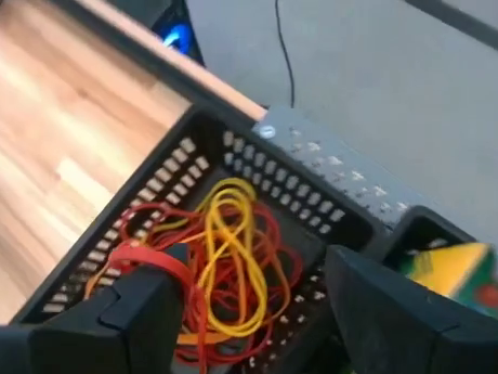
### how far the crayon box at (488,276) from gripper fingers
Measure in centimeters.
about 6.7 cm

